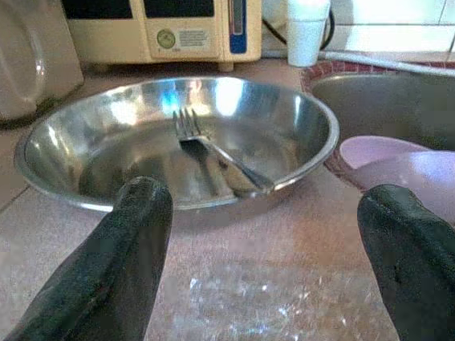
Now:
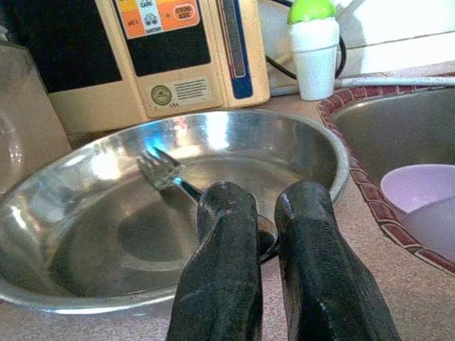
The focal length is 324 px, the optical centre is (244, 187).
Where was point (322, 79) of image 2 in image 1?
[308, 49]
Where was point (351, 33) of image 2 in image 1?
[341, 10]
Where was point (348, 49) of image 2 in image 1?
[337, 25]
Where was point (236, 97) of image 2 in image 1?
[231, 51]
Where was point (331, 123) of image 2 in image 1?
[309, 89]
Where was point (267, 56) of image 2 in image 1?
[264, 19]
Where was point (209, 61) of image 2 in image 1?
[212, 15]
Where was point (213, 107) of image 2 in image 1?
[210, 58]
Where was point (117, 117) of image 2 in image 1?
[123, 52]
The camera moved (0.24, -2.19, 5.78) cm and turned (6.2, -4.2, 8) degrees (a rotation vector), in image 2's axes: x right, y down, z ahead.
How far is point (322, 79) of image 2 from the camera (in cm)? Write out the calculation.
Same point in image 1: (308, 49)
Lens distortion: small
Corrected for the turn = (308, 49) rotated by (-6.2, 4.2, -8) degrees = (313, 78)
Parallax in x = 313 - 322 = -9 px, too small to triangulate
Depth by eye ≈ 35.1 cm
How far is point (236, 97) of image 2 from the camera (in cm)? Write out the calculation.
Same point in image 1: (231, 51)
Lens distortion: small
Corrected for the turn = (231, 51) rotated by (-6.2, 4.2, -8) degrees = (239, 92)
Parallax in y = 92 - 97 = -5 px, too small to triangulate
Depth by eye ≈ 30.6 cm
